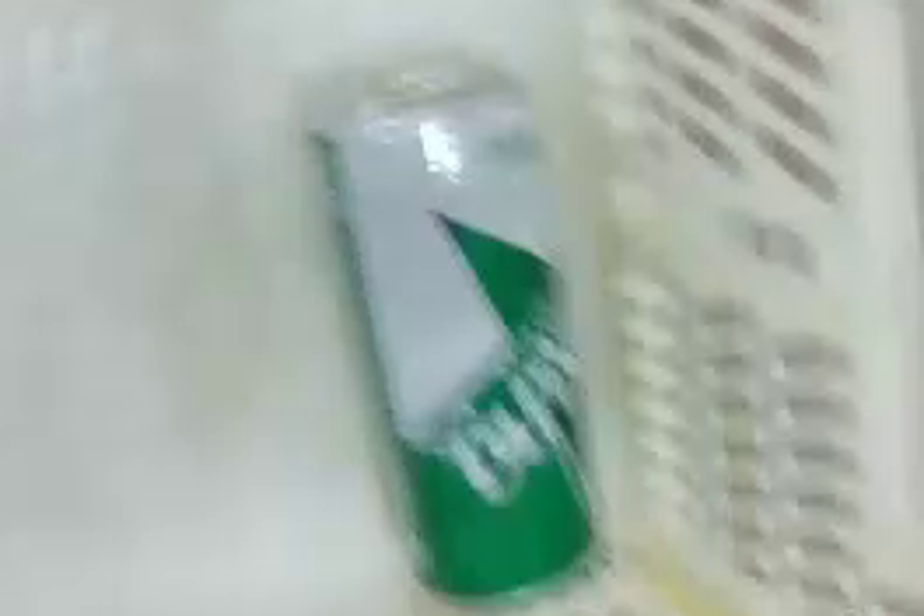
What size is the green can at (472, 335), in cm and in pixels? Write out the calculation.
True size ≈ 14.4 cm
Endpoints: (412, 69), (530, 585)
Size in the image = sqrt((530 - 412)^2 + (585 - 69)^2) = 529 px
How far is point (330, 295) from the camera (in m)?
0.333
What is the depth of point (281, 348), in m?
0.334
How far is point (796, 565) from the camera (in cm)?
28.6
